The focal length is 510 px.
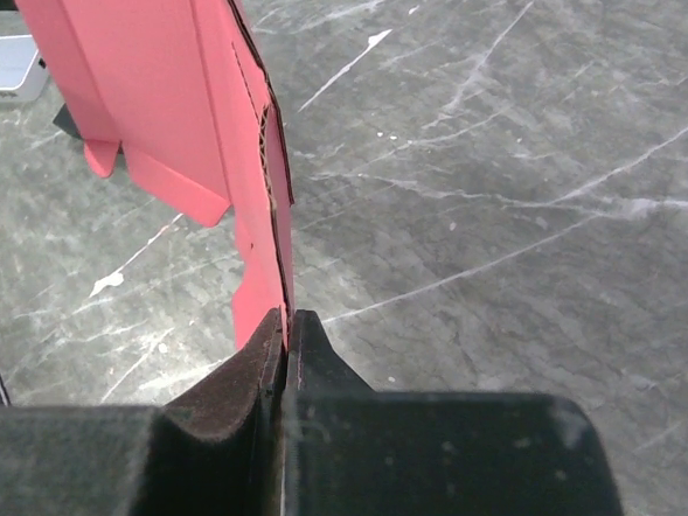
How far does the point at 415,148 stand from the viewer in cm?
37.0

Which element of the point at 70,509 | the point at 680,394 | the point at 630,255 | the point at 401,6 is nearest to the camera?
the point at 70,509

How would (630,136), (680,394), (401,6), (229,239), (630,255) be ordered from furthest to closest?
(401,6) → (229,239) → (630,136) → (630,255) → (680,394)

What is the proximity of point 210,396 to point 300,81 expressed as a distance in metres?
0.380

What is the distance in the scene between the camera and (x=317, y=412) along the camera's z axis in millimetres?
34

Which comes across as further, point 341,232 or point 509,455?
point 341,232

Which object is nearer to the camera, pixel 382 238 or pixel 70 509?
pixel 70 509

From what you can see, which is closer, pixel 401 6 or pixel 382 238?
pixel 382 238

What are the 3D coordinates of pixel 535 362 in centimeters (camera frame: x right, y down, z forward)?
(11.1, 6.1, 30.0)

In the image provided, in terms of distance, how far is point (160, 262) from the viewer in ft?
1.305

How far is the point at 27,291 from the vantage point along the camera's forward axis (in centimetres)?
42.7

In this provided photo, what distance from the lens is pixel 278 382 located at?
9.3cm

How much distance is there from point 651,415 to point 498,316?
9.2 centimetres

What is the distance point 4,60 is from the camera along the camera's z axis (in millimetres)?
520

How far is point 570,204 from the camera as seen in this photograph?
0.327 meters

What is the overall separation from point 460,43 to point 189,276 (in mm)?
273

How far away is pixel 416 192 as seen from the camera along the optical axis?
1.175 ft

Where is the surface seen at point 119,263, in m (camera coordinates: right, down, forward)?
(-0.186, 0.004, 0.409)

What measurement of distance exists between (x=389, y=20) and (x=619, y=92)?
0.184m

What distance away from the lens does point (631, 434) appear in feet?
0.905

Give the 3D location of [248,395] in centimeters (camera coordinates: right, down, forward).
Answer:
(-1.6, 2.3, 8.3)

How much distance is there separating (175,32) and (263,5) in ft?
1.072

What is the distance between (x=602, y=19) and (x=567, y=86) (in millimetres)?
60
